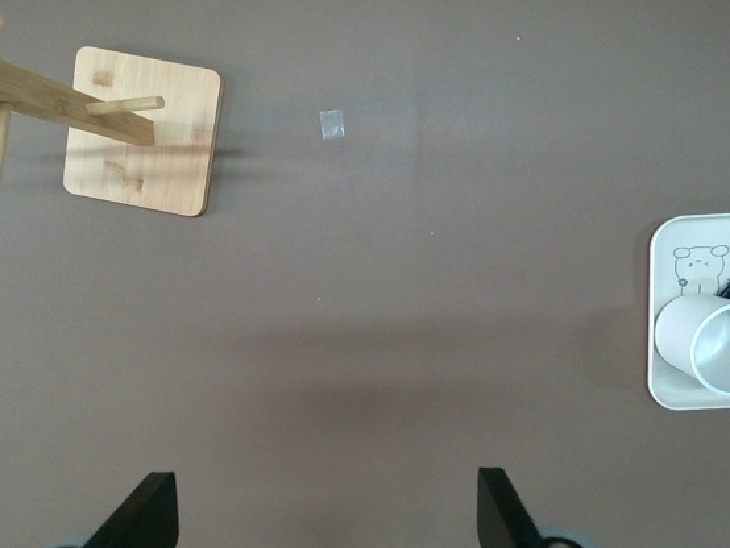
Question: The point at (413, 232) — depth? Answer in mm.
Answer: 568 mm or so.

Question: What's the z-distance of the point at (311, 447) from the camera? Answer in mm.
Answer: Around 597 mm.

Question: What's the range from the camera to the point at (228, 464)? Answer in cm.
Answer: The camera is 60.2 cm from the point at (228, 464).

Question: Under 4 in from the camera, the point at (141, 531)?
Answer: no

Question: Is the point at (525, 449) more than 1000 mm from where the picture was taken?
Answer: no

